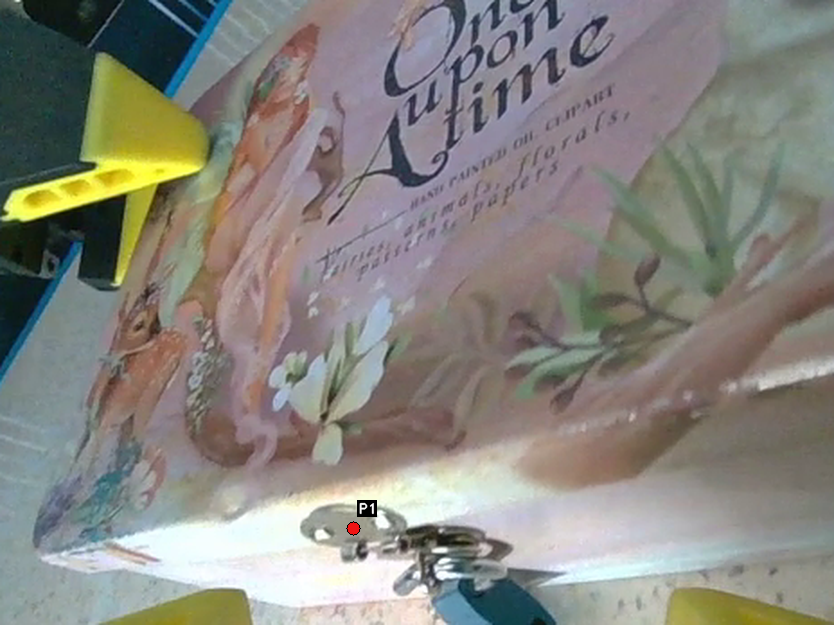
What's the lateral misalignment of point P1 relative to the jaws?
Left 19 mm.

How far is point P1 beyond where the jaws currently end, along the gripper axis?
About 35 mm.

